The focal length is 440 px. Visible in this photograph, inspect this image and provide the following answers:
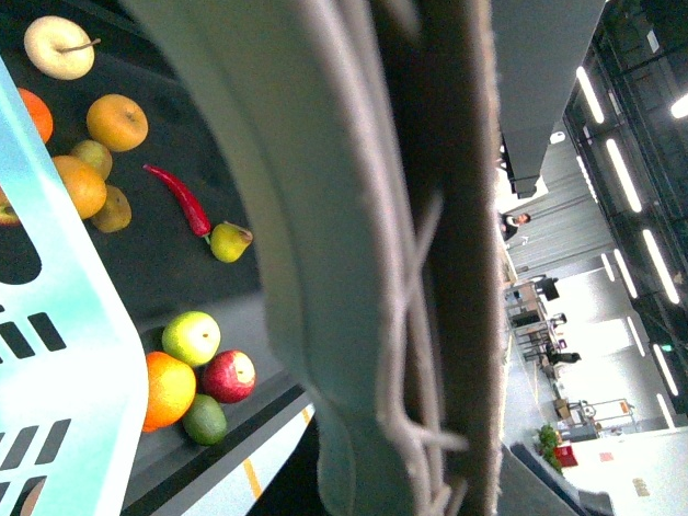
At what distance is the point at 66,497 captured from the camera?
0.596 feet

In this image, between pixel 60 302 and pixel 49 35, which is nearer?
pixel 60 302

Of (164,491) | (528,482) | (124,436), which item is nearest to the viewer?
(528,482)

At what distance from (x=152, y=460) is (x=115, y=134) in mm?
438

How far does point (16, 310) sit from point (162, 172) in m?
0.53

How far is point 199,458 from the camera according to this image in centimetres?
58.5

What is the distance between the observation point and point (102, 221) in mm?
565

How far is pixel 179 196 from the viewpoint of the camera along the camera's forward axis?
72.3 centimetres

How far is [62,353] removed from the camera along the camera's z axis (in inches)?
8.83

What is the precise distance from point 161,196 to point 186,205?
0.04m

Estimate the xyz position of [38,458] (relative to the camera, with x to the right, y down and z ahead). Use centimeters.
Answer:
(-14.2, 9.4, 20.0)

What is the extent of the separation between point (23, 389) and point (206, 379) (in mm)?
406

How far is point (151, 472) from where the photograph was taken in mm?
525

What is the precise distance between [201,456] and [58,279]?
18.23 inches

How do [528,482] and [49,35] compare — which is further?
[49,35]

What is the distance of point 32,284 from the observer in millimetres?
216

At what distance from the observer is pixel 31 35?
0.56m

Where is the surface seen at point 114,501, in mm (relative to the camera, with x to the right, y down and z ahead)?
(-99, 105, 185)

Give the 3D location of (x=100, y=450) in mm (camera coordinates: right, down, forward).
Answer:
(-110, 87, 194)

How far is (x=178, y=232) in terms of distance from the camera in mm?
706

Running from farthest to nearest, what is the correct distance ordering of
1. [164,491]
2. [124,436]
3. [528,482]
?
[164,491]
[124,436]
[528,482]

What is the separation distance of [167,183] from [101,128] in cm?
13.7

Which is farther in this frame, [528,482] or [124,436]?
[124,436]
